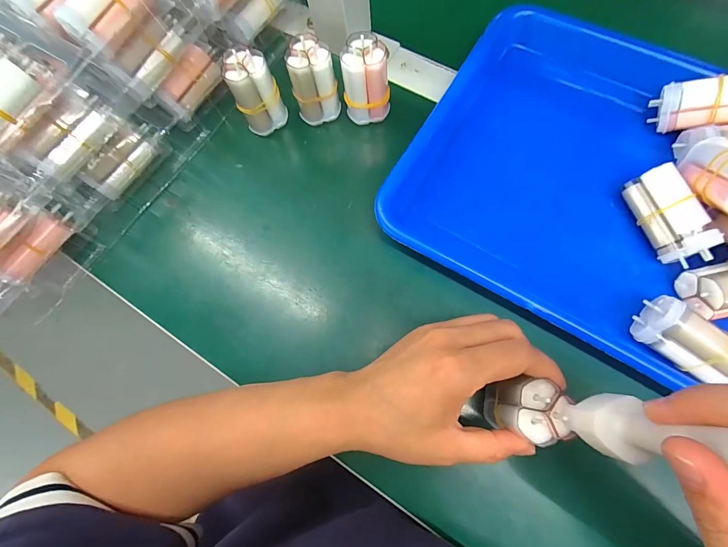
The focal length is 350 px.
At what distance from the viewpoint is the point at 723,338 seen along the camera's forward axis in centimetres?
21.9

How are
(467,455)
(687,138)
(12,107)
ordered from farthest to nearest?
(687,138)
(12,107)
(467,455)

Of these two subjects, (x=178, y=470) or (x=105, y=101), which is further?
(x=105, y=101)

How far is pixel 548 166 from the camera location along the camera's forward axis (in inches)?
11.60

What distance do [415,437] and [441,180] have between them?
0.194 metres

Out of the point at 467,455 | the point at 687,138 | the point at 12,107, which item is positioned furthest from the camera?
the point at 687,138

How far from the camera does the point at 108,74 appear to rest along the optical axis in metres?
0.262

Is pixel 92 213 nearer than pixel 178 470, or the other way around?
pixel 178 470

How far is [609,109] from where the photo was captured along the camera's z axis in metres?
0.301

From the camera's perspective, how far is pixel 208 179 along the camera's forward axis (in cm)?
32.3

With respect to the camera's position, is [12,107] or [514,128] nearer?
[12,107]

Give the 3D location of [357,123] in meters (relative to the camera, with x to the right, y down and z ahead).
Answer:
(-0.006, -0.136, 0.320)

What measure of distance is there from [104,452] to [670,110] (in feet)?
1.522

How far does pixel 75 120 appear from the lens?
258mm

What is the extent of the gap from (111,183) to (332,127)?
0.641 ft

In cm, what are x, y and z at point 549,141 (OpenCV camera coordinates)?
(15.8, -11.2, 29.9)

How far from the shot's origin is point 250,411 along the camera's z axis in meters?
0.222

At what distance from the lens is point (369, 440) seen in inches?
7.90

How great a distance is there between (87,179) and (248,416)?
236 mm

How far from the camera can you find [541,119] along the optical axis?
0.996ft

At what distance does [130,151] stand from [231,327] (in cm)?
17.7

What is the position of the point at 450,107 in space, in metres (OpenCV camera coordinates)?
(0.071, -0.136, 0.288)

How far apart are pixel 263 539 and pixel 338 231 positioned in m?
0.214
